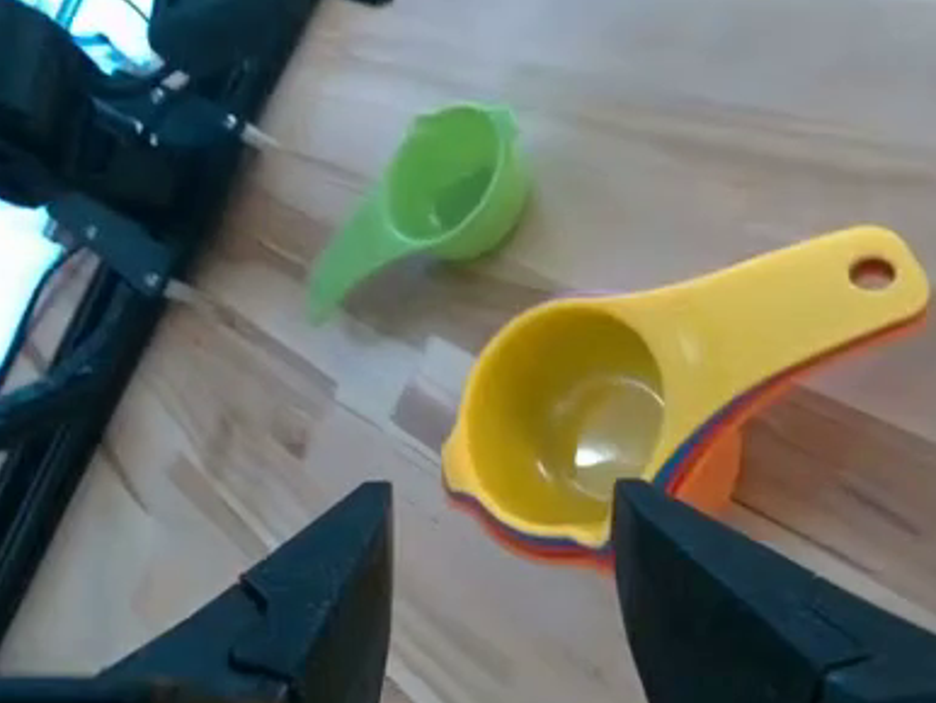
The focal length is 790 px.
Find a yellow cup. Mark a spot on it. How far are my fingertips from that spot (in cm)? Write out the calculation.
Where the fingertips would meet: at (515, 513), depth ~ 10.9 cm
Yellow cup: at (580, 425), depth ~ 26.4 cm
Ahead = object depth - fingertip depth = 26.4 - 10.9 = 15.5 cm
Right of the fingertips ~ 3.7 cm
Down from the fingertips ~ -0.3 cm
Straight-line distance = sqrt(ahead**2 + right**2 + down**2) = sqrt(15.5**2 + 3.7**2 + (-0.3)**2) = 15.9 cm
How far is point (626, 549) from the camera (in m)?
0.098
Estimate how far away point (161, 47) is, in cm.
25.1
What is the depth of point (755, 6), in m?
0.302
